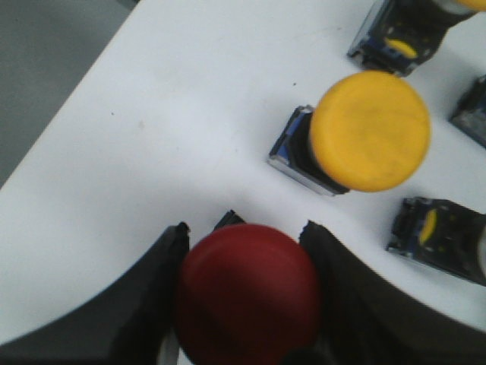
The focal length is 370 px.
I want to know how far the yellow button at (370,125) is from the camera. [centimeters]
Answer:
11.6
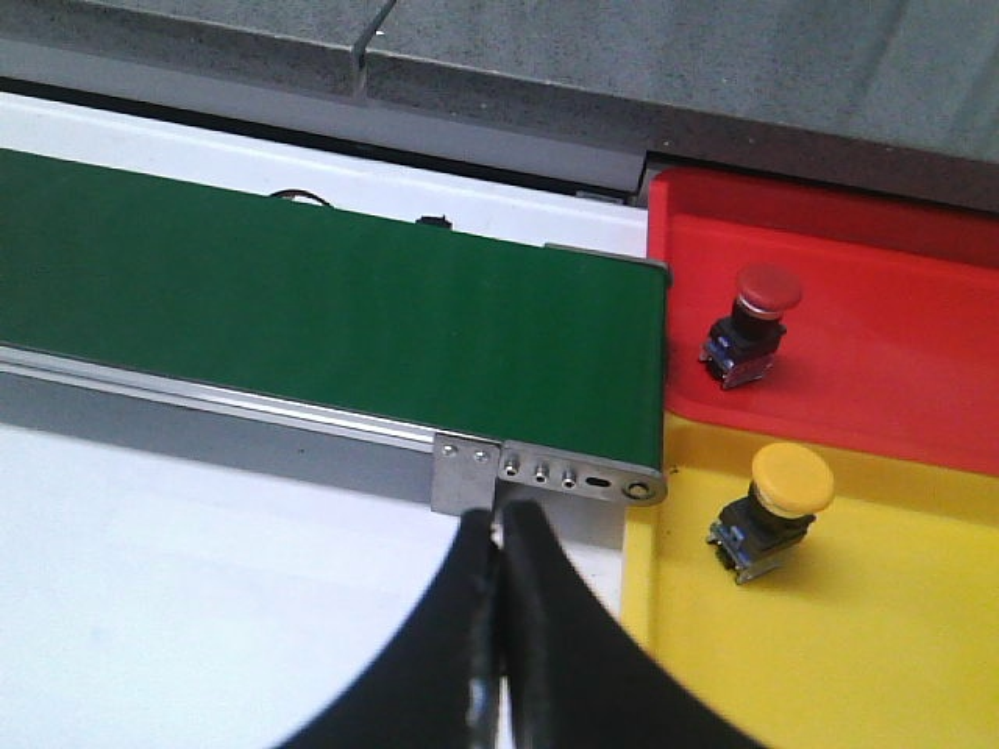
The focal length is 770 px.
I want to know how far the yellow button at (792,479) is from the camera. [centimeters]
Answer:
35.5
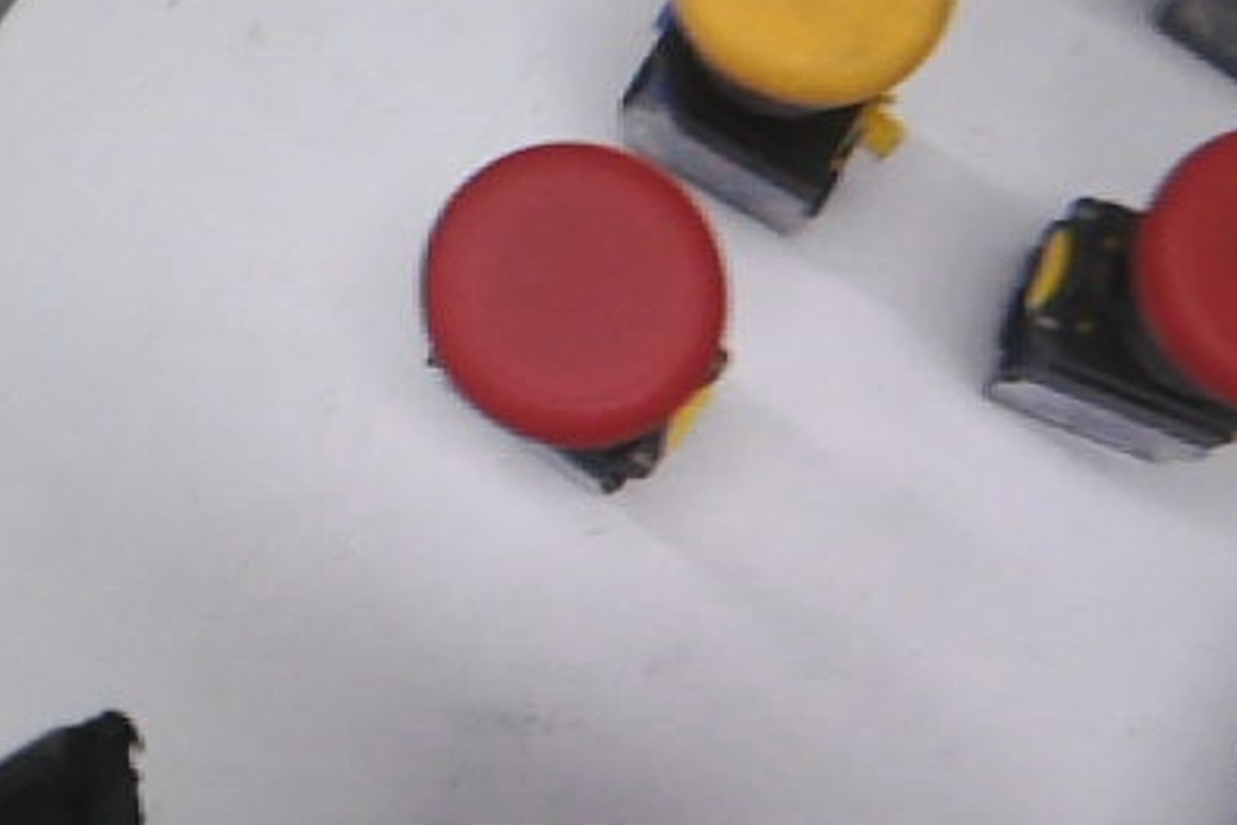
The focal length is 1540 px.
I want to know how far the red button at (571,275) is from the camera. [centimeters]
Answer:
18.9
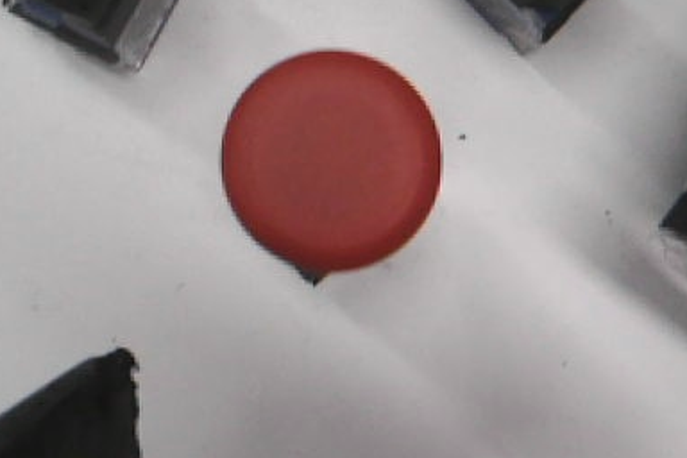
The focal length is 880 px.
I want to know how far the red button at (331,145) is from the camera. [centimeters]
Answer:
15.1
